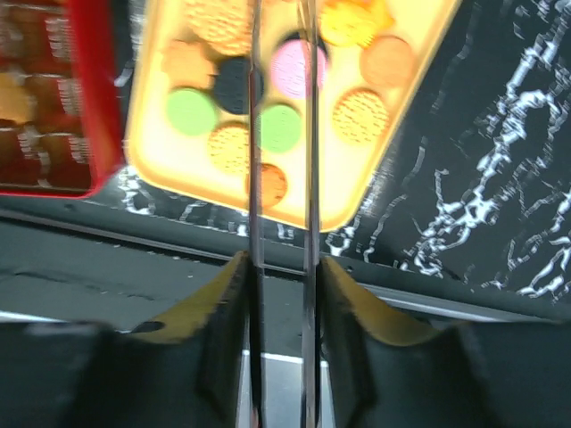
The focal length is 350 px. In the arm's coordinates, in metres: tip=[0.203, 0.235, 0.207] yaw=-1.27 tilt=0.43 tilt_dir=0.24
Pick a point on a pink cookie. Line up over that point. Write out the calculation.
Pink cookie: at (288, 61)
Where the gripper would land: (281, 152)
Offset right in the picture ≈ 0.008 m
Offset up in the picture ≈ 0.075 m
Picture right, in the arm's axes = (cos(yaw), sin(yaw)) = (cos(-1.27), sin(-1.27)) = (0.296, -0.955)
Picture up, in the arm's axes = (-sin(yaw), cos(yaw)) = (0.955, 0.296)
Move = offset right × picture right + offset up × picture up = 0.008 × (0.296, -0.955) + 0.075 × (0.955, 0.296) = (0.074, 0.015) m
Goal = tip + move = (0.203, 0.235) + (0.074, 0.015) = (0.277, 0.250) m
Length of the move = √(0.074² + 0.015²) = 0.076 m
Lined up to begin with (within 0.02 m)? 0.076 ≥ 0.02, so no
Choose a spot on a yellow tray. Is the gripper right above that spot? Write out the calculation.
Yellow tray: at (169, 160)
Where the gripper would land: (281, 152)
Offset right in the picture ≈ -0.104 m
Offset up in the picture ≈ -0.007 m
Picture right, in the arm's axes = (cos(yaw), sin(yaw)) = (cos(-1.27), sin(-1.27)) = (0.296, -0.955)
Picture up, in the arm's axes = (-sin(yaw), cos(yaw)) = (0.955, 0.296)
Move = offset right × picture right + offset up × picture up = -0.104 × (0.296, -0.955) + (-0.007) × (0.955, 0.296) = (-0.037, 0.097) m
Goal = tip + move = (0.203, 0.235) + (-0.037, 0.097) = (0.166, 0.332) m
Length of the move = √((-0.037)² + 0.097²) = 0.104 m
Lined up (within 0.02 m)? 0.104 ≥ 0.02, so no
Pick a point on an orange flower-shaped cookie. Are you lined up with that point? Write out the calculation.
Orange flower-shaped cookie: at (187, 66)
Where the gripper would land: (281, 152)
Offset right in the picture ≈ -0.071 m
Offset up in the picture ≈ 0.073 m
Picture right, in the arm's axes = (cos(yaw), sin(yaw)) = (cos(-1.27), sin(-1.27)) = (0.296, -0.955)
Picture up, in the arm's axes = (-sin(yaw), cos(yaw)) = (0.955, 0.296)
Move = offset right × picture right + offset up × picture up = -0.071 × (0.296, -0.955) + 0.073 × (0.955, 0.296) = (0.049, 0.089) m
Goal = tip + move = (0.203, 0.235) + (0.049, 0.089) = (0.252, 0.324) m
Length of the move = √(0.049² + 0.089²) = 0.102 m
Lined up (within 0.02 m)? 0.102 ≥ 0.02, so no
